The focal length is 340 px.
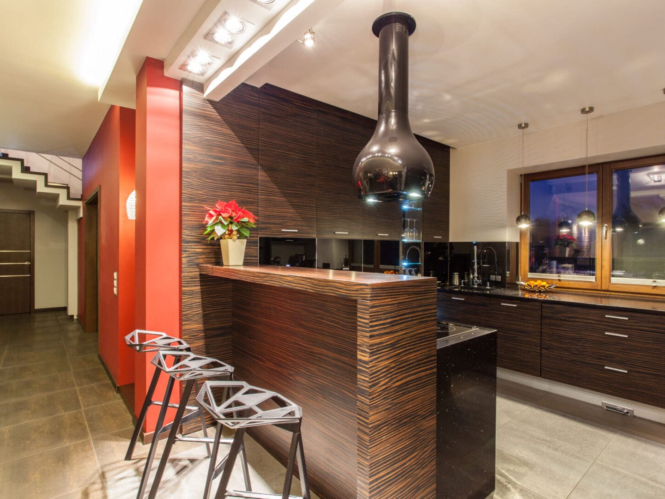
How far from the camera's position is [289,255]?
308 centimetres

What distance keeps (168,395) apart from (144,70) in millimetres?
2152

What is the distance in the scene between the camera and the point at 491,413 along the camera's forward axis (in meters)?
1.85

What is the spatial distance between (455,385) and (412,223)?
2.89 m

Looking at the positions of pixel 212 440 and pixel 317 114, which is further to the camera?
pixel 317 114

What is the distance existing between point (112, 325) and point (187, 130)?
2.25 metres

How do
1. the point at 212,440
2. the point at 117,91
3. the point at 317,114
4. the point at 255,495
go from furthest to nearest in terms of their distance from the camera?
the point at 317,114, the point at 117,91, the point at 212,440, the point at 255,495

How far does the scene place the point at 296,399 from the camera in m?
1.99

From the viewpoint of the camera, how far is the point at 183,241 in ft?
8.04

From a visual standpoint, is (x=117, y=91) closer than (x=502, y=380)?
Yes

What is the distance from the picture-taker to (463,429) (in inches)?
66.2

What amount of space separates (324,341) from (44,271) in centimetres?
790

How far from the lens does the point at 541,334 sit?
3238mm

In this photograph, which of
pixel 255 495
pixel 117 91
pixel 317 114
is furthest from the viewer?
pixel 317 114

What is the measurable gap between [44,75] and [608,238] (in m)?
5.47

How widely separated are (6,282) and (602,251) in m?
9.81

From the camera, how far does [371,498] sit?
130 centimetres

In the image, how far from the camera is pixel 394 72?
1786 mm

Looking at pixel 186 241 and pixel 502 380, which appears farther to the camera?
pixel 502 380

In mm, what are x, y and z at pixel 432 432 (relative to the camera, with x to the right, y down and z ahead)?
(448, 820, 1513)

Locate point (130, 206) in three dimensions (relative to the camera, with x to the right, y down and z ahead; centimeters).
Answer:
(-184, -39, 317)

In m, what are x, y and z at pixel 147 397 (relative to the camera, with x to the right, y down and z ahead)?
(-1.06, 0.85, 1.98)

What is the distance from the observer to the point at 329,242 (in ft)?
11.2
